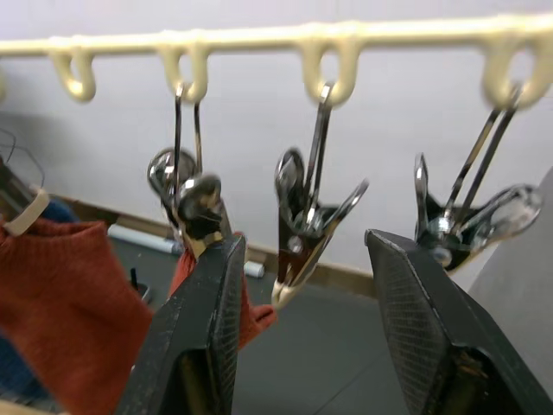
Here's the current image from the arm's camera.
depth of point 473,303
approximately 0.067 metres
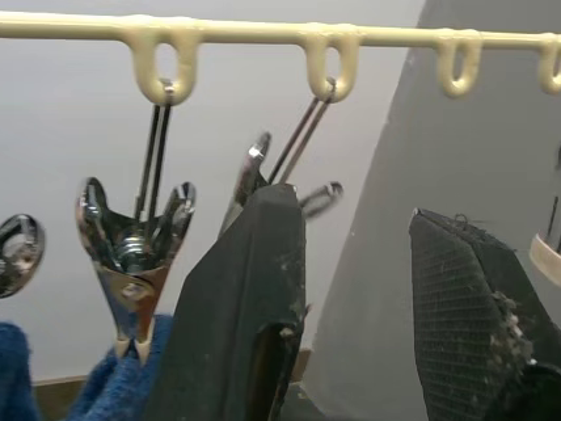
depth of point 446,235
approximately 0.087 metres
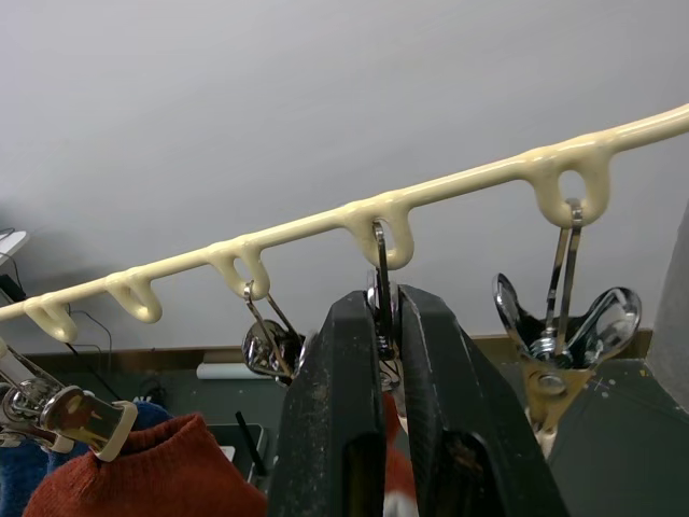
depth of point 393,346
approximately 0.097 metres
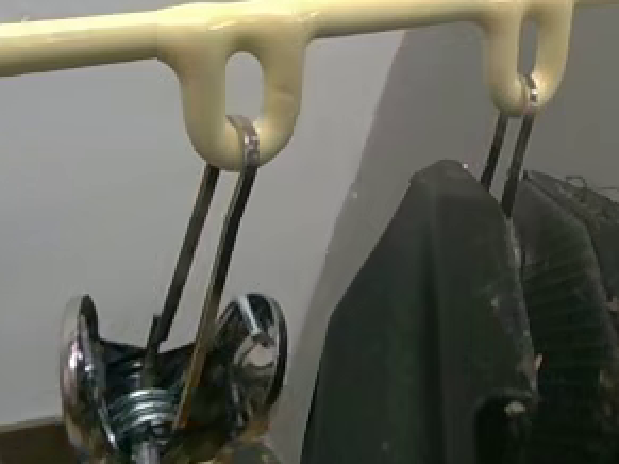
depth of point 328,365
approximately 0.072 metres
